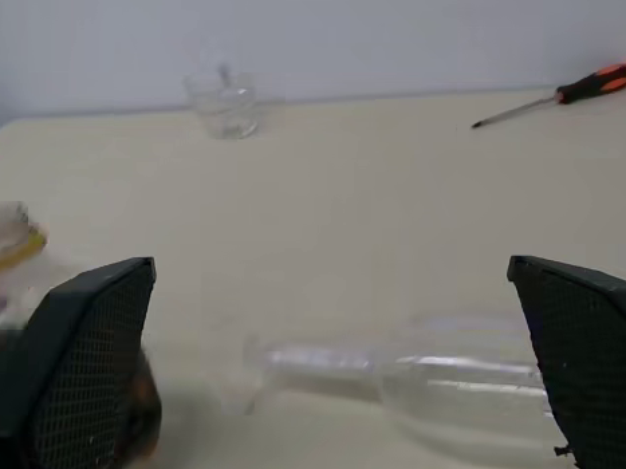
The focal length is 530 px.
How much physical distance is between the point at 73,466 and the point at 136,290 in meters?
0.033

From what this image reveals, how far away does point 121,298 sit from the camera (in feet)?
0.271

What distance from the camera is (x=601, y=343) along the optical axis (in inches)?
3.10

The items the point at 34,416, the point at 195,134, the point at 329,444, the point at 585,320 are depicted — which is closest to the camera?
the point at 34,416

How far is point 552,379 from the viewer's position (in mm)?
91

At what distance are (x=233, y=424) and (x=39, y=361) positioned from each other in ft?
0.871

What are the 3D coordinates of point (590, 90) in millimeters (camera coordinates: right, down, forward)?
(289, -151, 565)

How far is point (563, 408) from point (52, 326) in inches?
3.11

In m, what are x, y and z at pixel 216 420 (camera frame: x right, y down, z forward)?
(-0.058, 0.111, 0.314)

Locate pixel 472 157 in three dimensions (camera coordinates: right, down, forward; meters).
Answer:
(0.152, -0.074, 0.518)

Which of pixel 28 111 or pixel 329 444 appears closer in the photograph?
pixel 329 444

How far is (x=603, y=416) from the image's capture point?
0.078m

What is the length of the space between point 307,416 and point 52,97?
75.0cm

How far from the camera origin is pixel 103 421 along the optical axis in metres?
0.074

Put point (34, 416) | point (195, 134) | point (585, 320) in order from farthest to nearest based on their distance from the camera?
point (195, 134), point (585, 320), point (34, 416)

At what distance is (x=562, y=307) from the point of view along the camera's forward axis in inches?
3.50

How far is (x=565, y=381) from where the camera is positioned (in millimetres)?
88

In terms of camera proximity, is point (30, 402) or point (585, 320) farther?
point (585, 320)

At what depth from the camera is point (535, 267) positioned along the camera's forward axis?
9.8 centimetres

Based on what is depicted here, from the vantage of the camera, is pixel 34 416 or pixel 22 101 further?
pixel 22 101

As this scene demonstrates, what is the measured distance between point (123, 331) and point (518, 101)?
1.967 feet

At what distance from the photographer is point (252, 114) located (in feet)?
2.121

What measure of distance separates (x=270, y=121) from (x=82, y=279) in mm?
620
